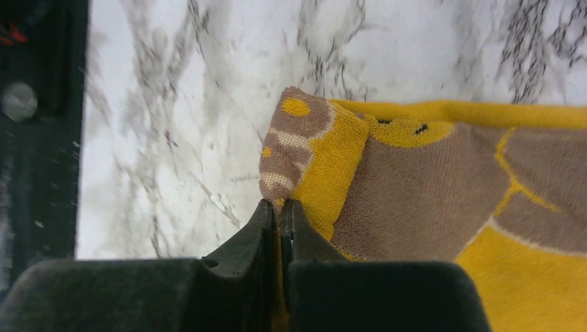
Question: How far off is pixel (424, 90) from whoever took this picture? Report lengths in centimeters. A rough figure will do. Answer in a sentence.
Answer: Relative to the camera, pixel (424, 90) sits at a depth of 18 centimeters.

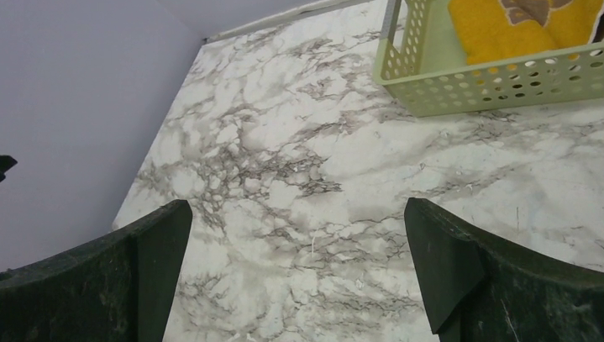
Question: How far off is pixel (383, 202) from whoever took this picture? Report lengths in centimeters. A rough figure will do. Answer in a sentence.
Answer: Relative to the camera, pixel (383, 202) sits at a depth of 41 centimeters.

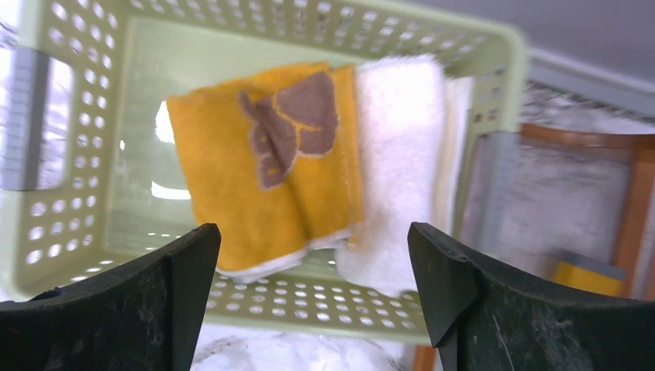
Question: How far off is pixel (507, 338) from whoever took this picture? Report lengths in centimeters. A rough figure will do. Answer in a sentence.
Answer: Relative to the camera, pixel (507, 338) sits at a depth of 7 centimeters.

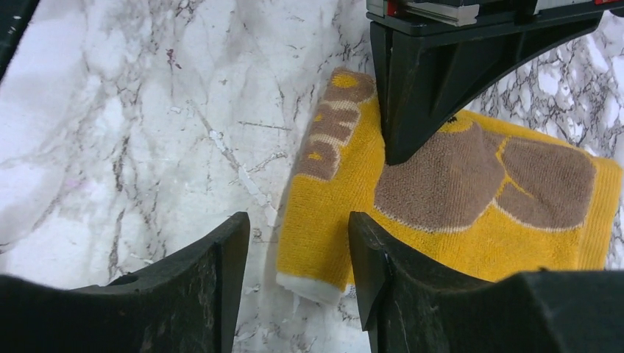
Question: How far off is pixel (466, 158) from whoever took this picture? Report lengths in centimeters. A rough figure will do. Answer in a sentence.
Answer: Relative to the camera, pixel (466, 158) sits at a depth of 20 centimeters.

